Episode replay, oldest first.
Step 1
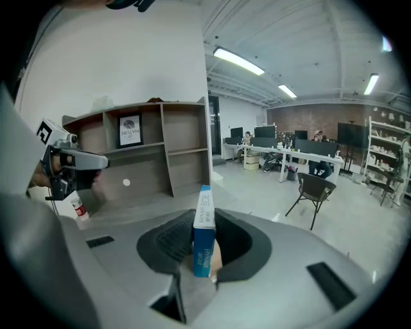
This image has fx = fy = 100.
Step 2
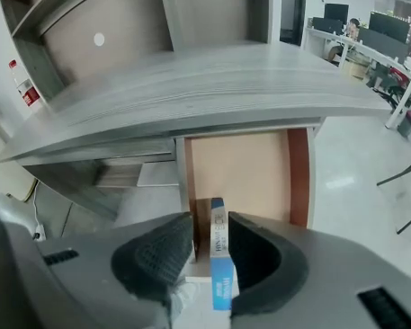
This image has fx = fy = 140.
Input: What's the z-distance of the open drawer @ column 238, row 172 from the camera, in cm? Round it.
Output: 23 cm
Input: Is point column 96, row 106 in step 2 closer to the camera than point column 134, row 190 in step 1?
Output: yes
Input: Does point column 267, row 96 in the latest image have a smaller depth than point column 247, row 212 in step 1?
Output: yes
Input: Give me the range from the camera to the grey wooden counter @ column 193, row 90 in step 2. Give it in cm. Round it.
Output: 12 cm
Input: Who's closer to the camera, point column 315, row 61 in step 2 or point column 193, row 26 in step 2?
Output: point column 315, row 61 in step 2
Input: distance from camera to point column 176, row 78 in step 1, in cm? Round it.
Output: 53 cm
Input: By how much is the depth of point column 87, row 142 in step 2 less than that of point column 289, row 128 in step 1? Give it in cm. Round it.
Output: 317 cm
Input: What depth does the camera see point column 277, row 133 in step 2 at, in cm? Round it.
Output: 21 cm
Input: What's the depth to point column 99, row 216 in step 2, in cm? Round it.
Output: 65 cm
